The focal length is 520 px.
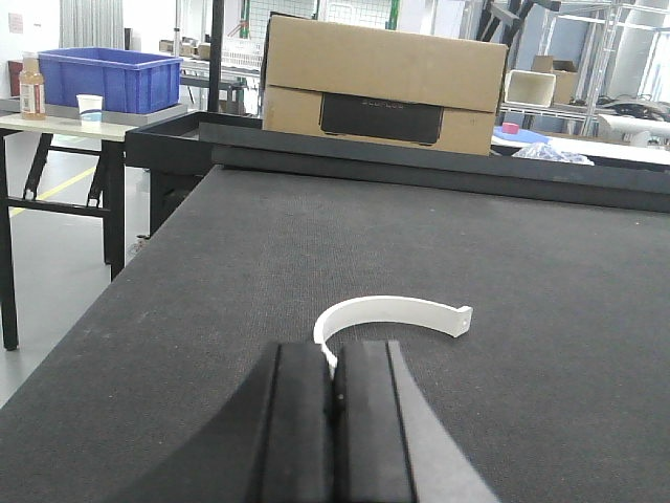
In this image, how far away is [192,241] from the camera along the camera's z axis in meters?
0.63

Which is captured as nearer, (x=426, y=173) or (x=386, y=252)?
(x=386, y=252)

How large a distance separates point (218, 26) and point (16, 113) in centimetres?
72.4

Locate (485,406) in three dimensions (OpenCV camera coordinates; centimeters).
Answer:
(11.9, 12.9, 37.7)

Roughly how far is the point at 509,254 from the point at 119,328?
0.50 meters

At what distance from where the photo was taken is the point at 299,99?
0.99m

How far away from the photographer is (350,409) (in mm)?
89

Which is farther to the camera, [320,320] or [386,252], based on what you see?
[386,252]

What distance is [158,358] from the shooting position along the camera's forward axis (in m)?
0.40

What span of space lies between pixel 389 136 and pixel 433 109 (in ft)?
0.32

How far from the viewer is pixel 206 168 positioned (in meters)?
1.39

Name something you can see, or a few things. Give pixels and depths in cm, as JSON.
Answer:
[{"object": "PVC pipe", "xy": [392, 308], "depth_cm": 48.3}, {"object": "blue bin", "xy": [109, 79], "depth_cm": 149.2}]

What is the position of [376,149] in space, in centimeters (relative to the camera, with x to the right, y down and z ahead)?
(10.6, -15.1, 99.3)

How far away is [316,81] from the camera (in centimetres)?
98.2

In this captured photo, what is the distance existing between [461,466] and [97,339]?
0.40 metres

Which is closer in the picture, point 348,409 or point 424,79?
point 348,409

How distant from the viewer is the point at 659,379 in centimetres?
43.7

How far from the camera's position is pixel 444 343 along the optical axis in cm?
45.6
